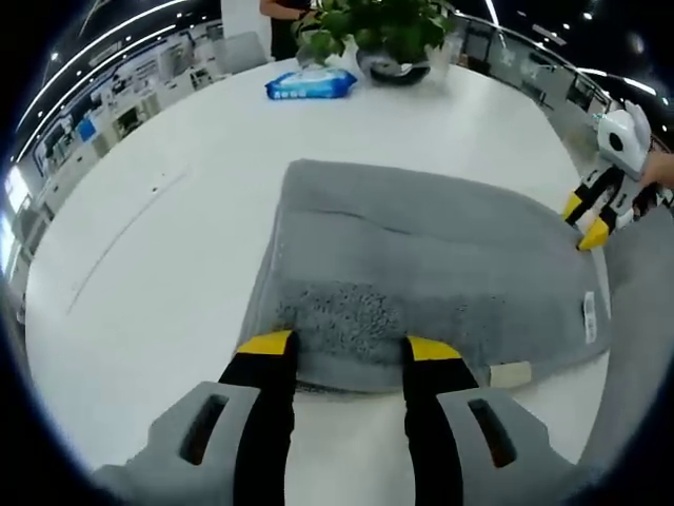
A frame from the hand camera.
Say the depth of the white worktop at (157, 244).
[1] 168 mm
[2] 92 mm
[1] 168 mm
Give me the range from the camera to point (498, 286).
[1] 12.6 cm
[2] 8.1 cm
[1] 12.6 cm
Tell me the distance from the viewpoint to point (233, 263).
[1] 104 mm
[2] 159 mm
[2] 159 mm
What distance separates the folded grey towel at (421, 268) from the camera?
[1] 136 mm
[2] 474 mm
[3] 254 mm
[1] 136 mm
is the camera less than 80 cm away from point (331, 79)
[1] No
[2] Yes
[2] Yes
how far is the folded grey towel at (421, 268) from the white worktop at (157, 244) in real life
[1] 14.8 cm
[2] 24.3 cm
[2] 24.3 cm
